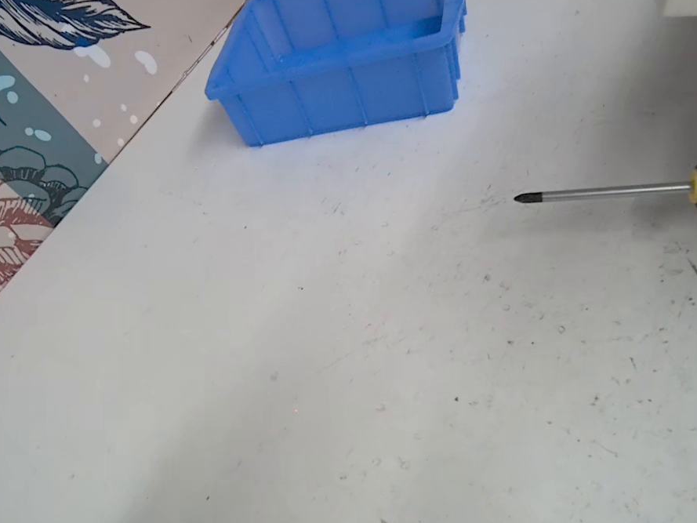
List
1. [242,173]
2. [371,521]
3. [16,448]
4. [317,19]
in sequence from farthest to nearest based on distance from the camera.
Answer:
[317,19] > [242,173] > [16,448] > [371,521]

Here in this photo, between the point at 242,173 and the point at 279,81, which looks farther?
the point at 242,173

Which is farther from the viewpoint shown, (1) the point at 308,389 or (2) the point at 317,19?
(2) the point at 317,19

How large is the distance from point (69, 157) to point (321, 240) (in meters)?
0.34

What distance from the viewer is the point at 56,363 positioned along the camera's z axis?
1.256 ft

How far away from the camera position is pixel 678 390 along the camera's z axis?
242 mm

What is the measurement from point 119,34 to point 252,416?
1.487 feet

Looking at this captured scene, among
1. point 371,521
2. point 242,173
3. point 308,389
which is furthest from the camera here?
point 242,173

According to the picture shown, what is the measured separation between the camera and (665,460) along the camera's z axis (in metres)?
0.23

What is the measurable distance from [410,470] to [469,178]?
183 mm

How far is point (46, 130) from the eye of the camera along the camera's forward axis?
0.52 metres

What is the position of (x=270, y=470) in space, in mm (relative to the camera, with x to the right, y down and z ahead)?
(-44, 106, 278)

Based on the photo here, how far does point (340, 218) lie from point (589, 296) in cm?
16.5

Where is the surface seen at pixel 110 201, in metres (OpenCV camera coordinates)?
(-0.229, -0.053, 0.488)

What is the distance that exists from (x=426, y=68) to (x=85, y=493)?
34.2cm

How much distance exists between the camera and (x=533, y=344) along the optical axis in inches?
10.82

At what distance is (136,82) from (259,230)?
31.0 centimetres

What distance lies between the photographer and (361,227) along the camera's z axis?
363mm

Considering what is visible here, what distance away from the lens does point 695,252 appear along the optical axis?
10.93 inches

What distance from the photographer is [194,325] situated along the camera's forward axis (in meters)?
0.36

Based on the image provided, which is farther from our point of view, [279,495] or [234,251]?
[234,251]

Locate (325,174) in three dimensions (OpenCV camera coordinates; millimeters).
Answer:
(-20, -61, 408)

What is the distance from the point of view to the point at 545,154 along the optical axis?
348 mm
